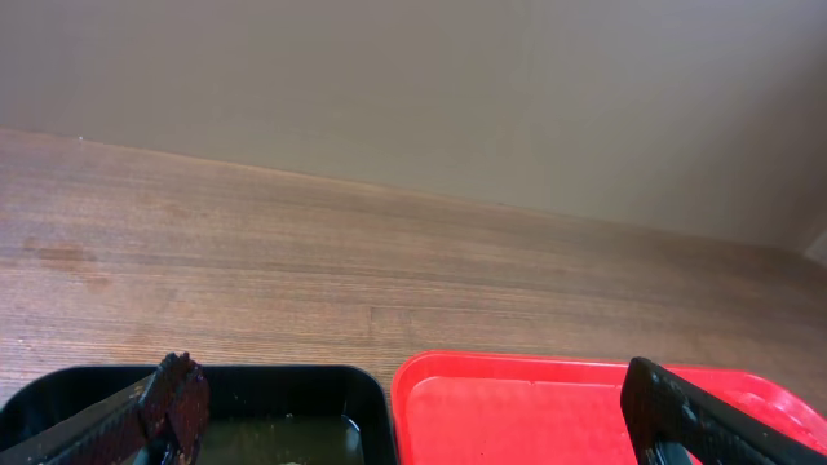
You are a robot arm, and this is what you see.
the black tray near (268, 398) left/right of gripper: left
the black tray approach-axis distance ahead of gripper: 11.5 cm
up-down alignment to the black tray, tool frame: 13.3 cm down
